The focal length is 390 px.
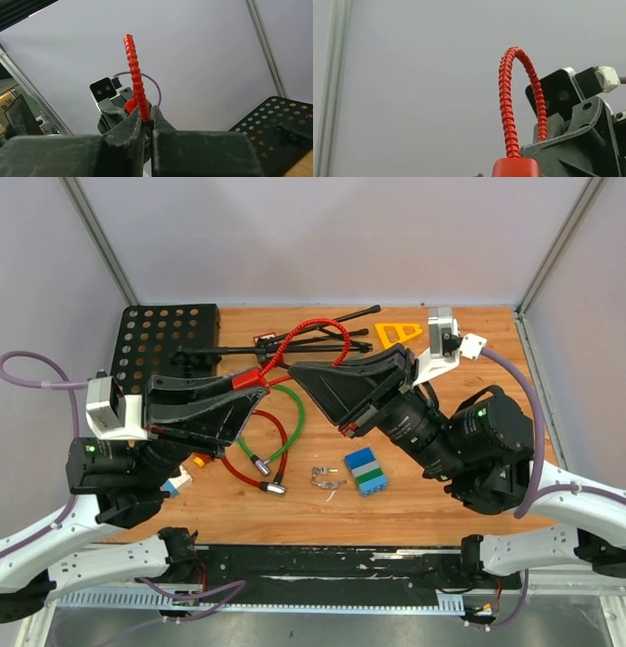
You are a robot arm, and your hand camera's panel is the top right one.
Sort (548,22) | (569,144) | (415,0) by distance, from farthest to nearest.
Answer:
(415,0), (548,22), (569,144)

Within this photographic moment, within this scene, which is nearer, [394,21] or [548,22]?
[548,22]

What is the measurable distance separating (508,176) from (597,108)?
0.462 ft

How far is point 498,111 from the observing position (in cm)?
87.0

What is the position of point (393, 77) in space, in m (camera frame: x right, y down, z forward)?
(-0.177, -0.023, 0.977)

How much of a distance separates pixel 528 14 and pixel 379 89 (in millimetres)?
399

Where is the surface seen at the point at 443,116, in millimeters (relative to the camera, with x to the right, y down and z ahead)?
(-58, 68, 917)

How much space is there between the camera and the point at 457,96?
91.0 cm

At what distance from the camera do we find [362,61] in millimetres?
1015

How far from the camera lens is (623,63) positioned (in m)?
0.781

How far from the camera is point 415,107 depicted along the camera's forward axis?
946 mm

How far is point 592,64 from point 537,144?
0.663 meters

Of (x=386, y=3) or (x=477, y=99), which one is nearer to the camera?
(x=477, y=99)

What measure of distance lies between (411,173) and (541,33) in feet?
1.446

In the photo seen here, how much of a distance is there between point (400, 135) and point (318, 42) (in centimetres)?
29.1

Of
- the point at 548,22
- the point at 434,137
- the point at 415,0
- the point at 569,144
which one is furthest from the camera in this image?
the point at 415,0

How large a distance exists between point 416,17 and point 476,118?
0.284 m

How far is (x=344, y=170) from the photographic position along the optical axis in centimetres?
99.7

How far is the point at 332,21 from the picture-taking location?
1029 millimetres

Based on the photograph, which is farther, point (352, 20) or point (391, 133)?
point (352, 20)

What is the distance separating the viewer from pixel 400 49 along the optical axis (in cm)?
98.0

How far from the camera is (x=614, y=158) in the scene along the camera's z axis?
0.225 meters

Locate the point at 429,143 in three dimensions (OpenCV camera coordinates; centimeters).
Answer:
(-9.0, 13.1, 92.1)
